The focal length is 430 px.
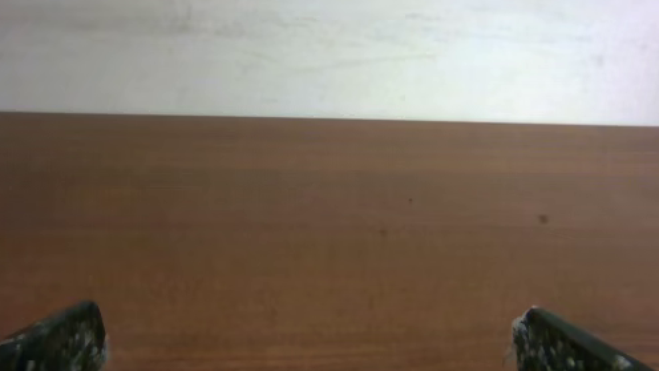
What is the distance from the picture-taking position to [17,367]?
0.218 ft

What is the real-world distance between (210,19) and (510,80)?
16.47 inches

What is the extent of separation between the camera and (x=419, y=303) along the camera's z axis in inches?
12.90

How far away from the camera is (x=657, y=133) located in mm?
629

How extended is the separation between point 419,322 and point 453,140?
0.32 metres

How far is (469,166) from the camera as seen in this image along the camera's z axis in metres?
0.52

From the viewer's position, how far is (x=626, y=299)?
342mm

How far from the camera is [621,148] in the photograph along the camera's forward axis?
0.58m

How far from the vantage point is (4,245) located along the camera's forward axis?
358 millimetres

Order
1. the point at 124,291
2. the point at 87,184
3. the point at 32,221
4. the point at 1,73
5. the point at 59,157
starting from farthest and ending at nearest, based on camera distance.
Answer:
the point at 1,73, the point at 59,157, the point at 87,184, the point at 32,221, the point at 124,291

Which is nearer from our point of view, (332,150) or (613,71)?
(332,150)

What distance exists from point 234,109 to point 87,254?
316 mm

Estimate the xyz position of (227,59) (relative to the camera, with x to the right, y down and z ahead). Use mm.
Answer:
(-138, -171, 577)

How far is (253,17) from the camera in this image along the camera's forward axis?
0.55 meters

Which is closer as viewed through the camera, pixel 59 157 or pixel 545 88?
pixel 59 157

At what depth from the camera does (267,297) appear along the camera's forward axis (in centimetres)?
32.5

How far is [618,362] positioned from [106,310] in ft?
1.04

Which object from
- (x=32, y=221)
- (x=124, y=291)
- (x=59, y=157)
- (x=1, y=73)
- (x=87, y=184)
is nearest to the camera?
(x=124, y=291)

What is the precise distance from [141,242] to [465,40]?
469 mm

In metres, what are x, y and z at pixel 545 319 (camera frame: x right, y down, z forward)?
(0.044, 0.028, 0.090)

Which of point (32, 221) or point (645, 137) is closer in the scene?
point (32, 221)

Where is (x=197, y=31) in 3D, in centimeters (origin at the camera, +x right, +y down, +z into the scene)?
(-17.4, -20.2, 55.7)

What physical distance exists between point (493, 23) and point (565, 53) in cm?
11.5
